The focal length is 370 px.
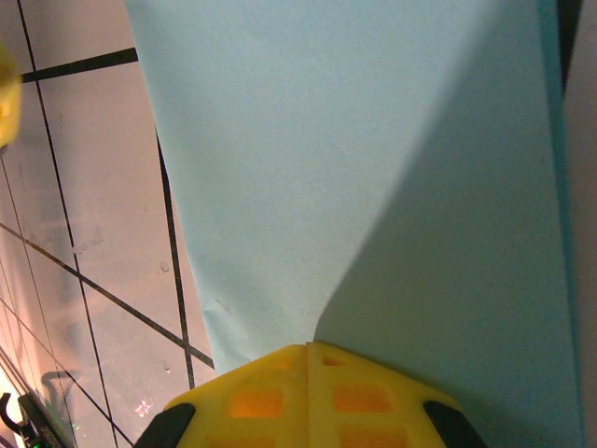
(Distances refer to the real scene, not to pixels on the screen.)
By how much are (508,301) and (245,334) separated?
74 mm

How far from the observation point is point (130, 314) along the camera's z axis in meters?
0.164

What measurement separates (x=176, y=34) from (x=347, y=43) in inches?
2.10

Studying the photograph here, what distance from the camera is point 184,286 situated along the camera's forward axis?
0.127 m

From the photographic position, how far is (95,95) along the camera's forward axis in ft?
0.439

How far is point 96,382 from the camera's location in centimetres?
22.9

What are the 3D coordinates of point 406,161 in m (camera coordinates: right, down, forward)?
(0.019, -0.012, 0.065)

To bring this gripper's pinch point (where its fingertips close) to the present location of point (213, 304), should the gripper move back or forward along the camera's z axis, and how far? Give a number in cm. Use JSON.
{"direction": "forward", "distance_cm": 2.5}

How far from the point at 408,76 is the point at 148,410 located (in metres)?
0.191

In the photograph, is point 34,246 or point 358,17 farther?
point 34,246

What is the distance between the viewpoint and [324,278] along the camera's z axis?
0.084 metres

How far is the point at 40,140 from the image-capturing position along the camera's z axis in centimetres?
18.4

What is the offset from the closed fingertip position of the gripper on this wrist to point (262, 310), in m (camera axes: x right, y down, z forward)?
(-0.012, -0.012, 0.009)

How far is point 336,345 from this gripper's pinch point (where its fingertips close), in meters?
0.011

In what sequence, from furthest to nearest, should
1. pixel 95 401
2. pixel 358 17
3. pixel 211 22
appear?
pixel 95 401, pixel 211 22, pixel 358 17

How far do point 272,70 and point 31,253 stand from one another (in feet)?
0.840

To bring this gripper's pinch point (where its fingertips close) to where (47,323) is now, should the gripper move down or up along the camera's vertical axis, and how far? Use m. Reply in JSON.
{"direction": "down", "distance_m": 0.038}

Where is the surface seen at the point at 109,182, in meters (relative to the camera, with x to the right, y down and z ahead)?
(-0.074, -0.018, 0.145)

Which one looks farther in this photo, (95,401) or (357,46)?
(95,401)

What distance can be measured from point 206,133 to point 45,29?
4.22 inches

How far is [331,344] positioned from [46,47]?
0.165 metres

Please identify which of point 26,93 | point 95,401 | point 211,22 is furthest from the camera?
point 95,401

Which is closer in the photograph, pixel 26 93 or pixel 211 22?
pixel 211 22

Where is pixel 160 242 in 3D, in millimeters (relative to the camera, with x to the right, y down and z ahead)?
(-48, 5, 129)

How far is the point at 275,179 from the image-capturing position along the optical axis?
0.086 meters

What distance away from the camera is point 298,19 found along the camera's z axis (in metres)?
0.072

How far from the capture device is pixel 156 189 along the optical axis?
0.402 feet
